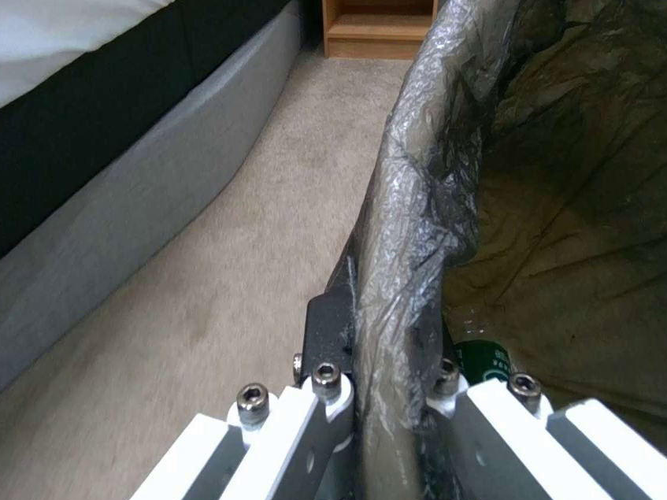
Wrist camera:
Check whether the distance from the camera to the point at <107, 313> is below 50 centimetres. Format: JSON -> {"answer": false}
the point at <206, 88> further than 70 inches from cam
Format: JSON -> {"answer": false}
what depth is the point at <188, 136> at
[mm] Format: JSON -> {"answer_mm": 733}
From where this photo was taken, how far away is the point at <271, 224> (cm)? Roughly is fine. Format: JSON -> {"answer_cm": 79}
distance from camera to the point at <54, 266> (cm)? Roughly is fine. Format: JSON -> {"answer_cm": 53}
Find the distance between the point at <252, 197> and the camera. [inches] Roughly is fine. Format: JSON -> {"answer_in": 34}
